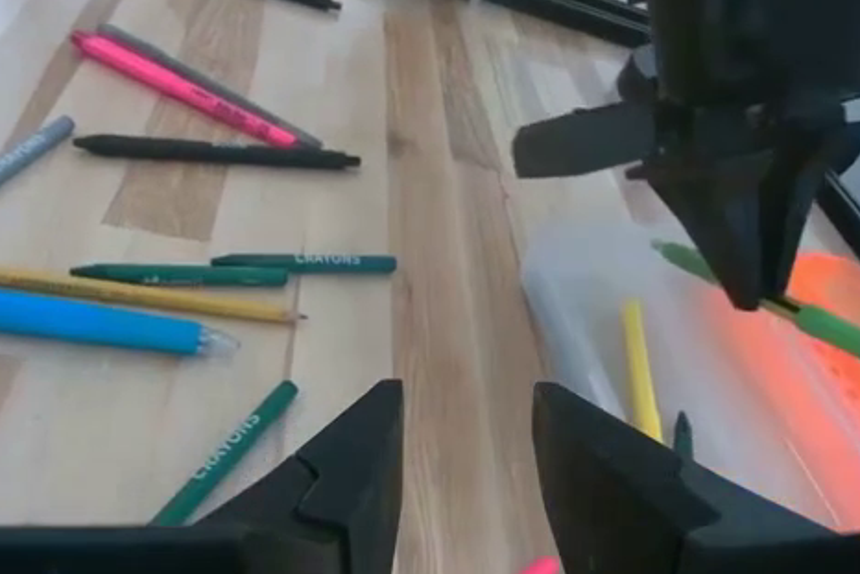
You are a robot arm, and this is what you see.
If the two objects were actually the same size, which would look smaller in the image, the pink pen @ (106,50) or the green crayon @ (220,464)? The pink pen.
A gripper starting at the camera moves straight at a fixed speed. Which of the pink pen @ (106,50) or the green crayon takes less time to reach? The green crayon.
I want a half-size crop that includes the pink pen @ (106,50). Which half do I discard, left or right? Right.
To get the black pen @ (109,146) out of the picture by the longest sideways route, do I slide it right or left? Right.
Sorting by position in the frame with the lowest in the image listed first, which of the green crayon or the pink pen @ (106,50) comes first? The green crayon.
